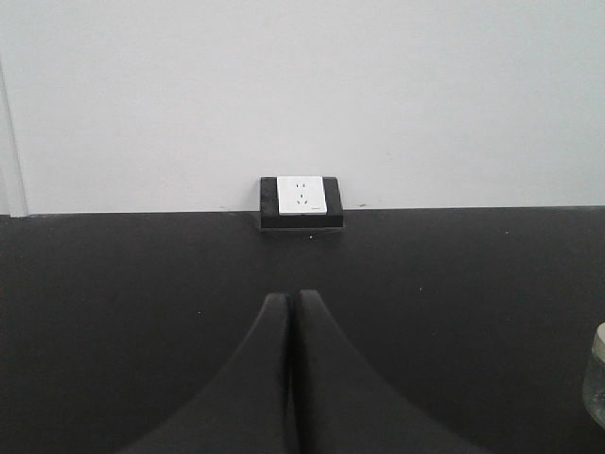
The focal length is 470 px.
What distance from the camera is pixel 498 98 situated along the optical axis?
2.819 ft

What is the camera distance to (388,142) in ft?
2.862

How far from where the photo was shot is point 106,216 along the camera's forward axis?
85.2cm

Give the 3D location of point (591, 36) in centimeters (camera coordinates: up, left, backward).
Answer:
(29.9, -52.5, -82.8)

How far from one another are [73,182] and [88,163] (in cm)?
4.6

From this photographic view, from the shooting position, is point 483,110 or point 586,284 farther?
point 483,110

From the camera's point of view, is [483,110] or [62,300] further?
[483,110]

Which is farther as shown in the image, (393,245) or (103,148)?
(103,148)

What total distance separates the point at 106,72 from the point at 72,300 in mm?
390

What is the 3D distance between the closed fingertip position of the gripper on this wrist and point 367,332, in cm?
44.2

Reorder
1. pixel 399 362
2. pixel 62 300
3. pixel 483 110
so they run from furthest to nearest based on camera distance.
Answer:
pixel 483 110 > pixel 62 300 > pixel 399 362

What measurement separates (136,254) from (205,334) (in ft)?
0.781

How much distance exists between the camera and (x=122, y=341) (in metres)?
0.515

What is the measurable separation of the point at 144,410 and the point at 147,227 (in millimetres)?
428

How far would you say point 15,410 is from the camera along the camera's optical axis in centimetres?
42.1

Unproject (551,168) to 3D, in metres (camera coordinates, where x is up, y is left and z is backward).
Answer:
(0.073, -0.506, -0.923)

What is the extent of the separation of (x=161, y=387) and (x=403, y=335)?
267 millimetres

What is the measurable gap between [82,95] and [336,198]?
0.467 m

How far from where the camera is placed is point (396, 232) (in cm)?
81.2

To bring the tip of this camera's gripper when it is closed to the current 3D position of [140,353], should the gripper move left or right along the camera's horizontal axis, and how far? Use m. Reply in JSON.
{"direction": "left", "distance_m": 0.162}

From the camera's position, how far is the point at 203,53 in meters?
0.782

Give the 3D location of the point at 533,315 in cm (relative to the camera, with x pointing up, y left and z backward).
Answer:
(-13.4, -29.5, -57.7)

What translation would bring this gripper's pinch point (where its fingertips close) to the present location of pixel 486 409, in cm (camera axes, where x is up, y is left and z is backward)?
(-15.7, -17.7, -31.2)

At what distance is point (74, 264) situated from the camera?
0.681m

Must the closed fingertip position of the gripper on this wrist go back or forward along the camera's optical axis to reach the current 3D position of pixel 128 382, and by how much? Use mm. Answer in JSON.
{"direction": "forward", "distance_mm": 336}

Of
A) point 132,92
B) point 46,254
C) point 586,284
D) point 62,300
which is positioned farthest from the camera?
point 132,92

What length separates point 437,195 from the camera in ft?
3.023
